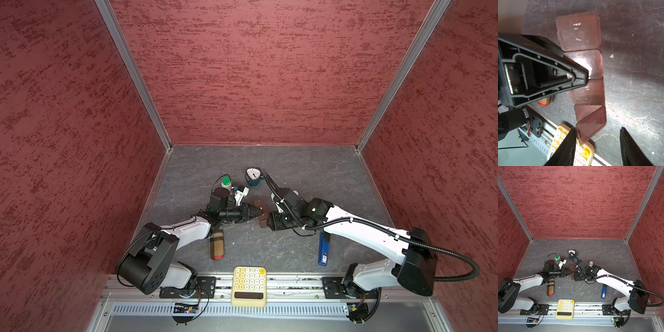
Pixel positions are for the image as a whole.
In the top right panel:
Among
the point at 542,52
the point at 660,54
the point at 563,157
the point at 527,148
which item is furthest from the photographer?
the point at 527,148

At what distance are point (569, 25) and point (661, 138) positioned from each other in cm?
24.7

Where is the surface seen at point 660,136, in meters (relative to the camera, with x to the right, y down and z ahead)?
(0.162, 0.103, 0.168)

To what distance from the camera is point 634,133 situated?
0.20m

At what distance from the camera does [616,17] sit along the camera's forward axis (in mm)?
197

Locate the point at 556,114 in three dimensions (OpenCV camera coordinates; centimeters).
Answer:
(-7.3, 9.6, 32.2)

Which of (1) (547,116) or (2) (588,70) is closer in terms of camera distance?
(2) (588,70)

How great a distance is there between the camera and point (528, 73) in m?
0.11

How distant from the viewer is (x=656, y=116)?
168 millimetres

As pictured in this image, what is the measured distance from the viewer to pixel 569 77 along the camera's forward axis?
0.10 meters

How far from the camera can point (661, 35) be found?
0.15 metres

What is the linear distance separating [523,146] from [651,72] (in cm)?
52.4

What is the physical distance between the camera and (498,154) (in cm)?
56.2

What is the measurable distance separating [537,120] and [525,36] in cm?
31.0

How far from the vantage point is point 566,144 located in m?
0.08

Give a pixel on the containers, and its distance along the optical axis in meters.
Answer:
[579, 31], 0.086 meters

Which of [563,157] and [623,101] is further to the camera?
[623,101]
